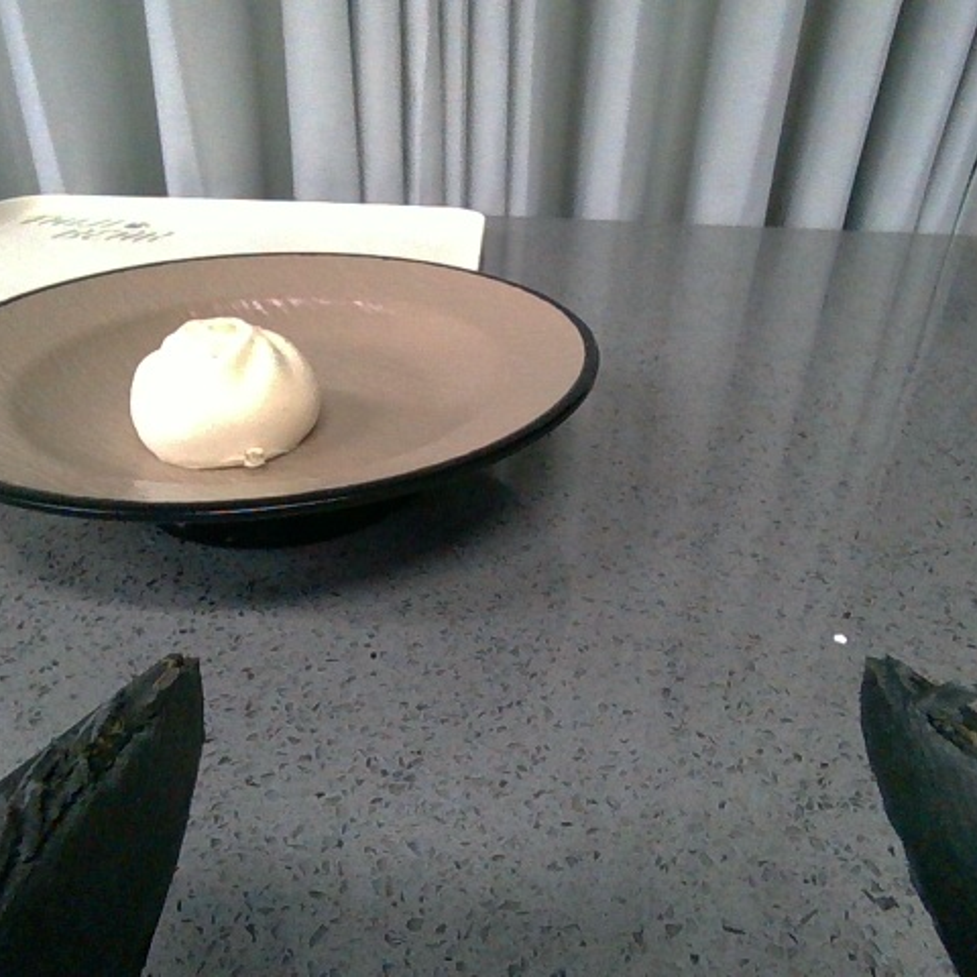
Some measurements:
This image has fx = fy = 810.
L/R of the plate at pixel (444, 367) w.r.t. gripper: left
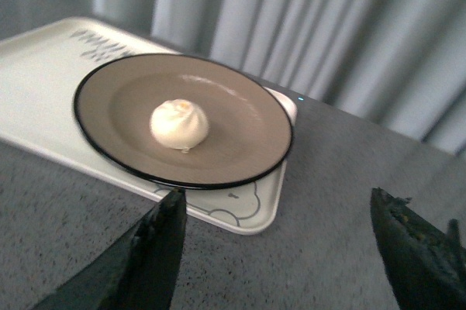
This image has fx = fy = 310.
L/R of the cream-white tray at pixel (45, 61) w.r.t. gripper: left
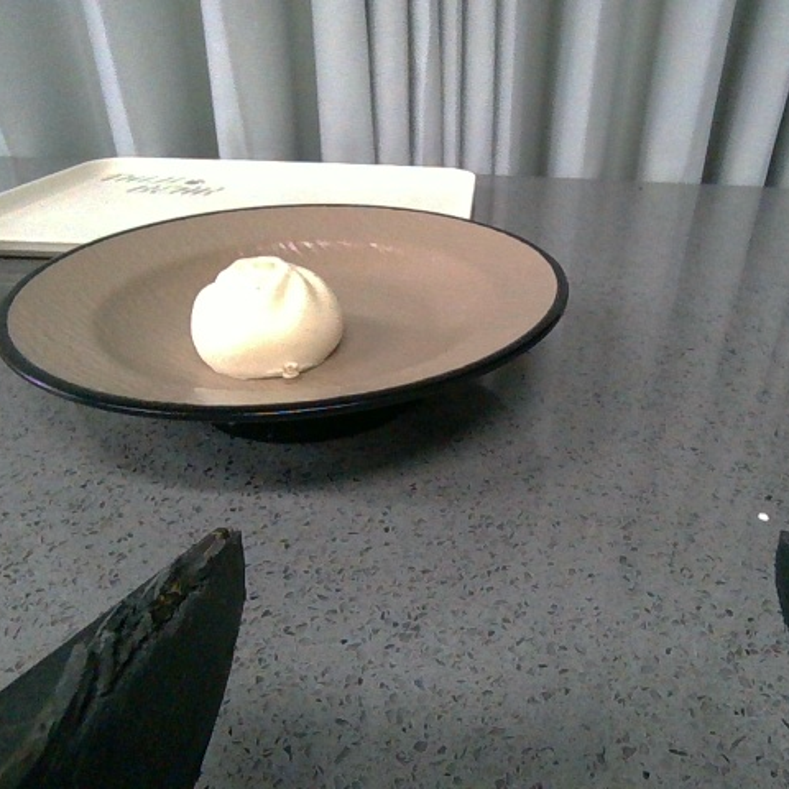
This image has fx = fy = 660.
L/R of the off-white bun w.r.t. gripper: left
